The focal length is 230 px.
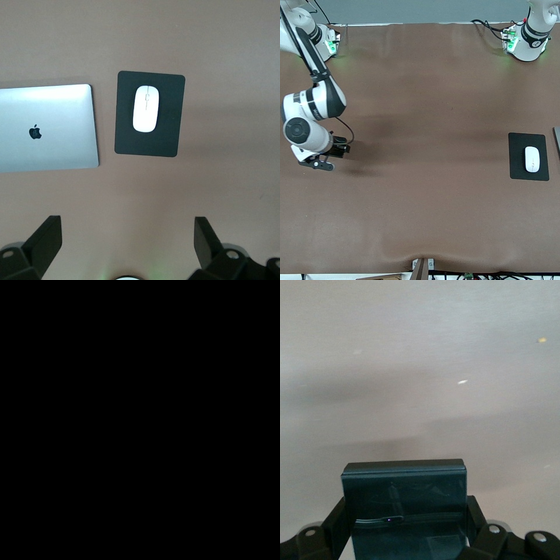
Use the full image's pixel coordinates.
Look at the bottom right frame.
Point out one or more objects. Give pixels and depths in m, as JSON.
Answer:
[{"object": "phone", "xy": [404, 505], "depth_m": 0.129}]

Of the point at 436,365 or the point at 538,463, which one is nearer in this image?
the point at 436,365

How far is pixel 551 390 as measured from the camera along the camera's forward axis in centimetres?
22.2

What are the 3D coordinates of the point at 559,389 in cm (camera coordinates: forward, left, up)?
(22.2, -13.9, 3.1)

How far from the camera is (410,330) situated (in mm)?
196

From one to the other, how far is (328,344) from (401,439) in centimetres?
10.7

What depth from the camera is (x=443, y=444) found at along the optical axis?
0.23 meters

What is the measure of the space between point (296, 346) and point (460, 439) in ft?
0.56

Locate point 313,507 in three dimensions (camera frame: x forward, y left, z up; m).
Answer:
(0.236, 0.112, -0.092)

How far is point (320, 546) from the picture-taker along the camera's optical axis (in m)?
0.10

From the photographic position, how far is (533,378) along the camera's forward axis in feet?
0.71

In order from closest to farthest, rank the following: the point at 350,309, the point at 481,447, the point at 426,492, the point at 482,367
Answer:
the point at 426,492 → the point at 350,309 → the point at 482,367 → the point at 481,447

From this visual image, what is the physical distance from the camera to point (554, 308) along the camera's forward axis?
200 mm

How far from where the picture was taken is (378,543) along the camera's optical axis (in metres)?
0.14

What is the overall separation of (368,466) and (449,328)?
0.14m

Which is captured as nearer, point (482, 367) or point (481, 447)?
point (482, 367)

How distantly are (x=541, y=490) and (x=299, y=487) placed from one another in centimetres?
26.2

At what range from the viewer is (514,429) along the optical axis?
230mm
